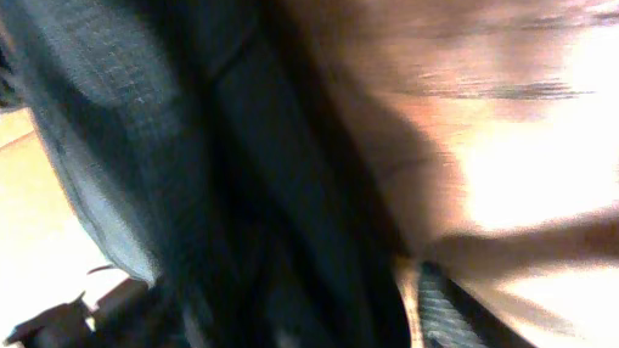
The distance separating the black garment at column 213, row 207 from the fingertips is 4 centimetres.
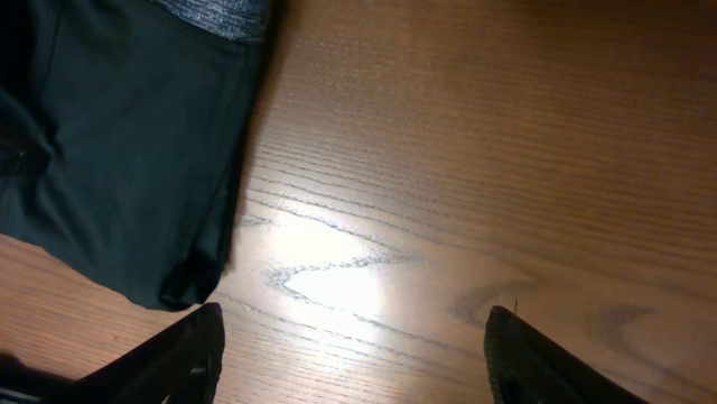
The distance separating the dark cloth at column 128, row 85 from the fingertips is 24 centimetres.
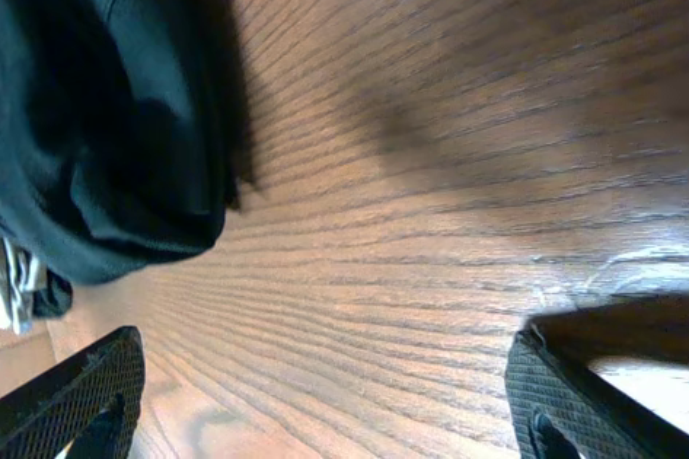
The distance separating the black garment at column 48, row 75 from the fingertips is 13 centimetres.
